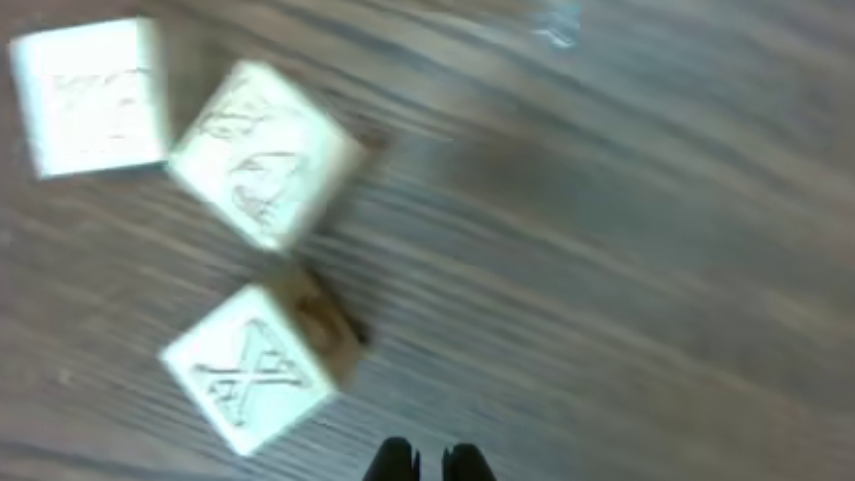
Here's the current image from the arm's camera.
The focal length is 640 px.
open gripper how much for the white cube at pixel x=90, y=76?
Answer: 31 mm, roughly.
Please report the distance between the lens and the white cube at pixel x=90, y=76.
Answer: 135 mm, roughly.
